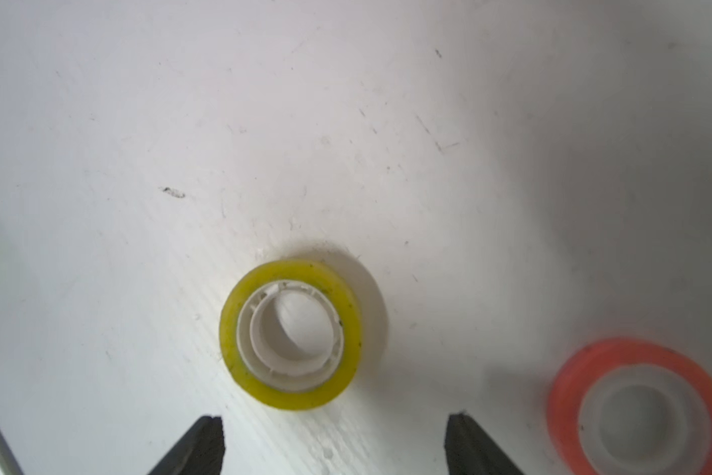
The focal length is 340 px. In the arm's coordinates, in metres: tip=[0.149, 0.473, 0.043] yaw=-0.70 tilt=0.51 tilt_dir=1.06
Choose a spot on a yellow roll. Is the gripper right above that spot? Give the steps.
Yellow roll: pixel (308, 272)
Going straight down, the gripper lands at: (336, 408)
Gap right in the image ~ -0.010 m
Gap up in the image ~ 0.041 m
Image right, in the arm's axes = (cos(yaw), sin(yaw)) = (cos(-0.70), sin(-0.70)) = (0.765, -0.644)
Image up, in the arm's axes = (-sin(yaw), cos(yaw)) = (0.644, 0.765)
Move = gap right * image right + gap up * image up = -0.010 * (0.765, -0.644) + 0.041 * (0.644, 0.765) = (0.019, 0.038) m
Target = tip + move = (0.149, 0.473) + (0.019, 0.038) = (0.168, 0.511) m
Length of the move = sqrt(0.019**2 + 0.038**2) = 0.042 m
Lined up (within 0.02 m)? 0.042 >= 0.02, so no
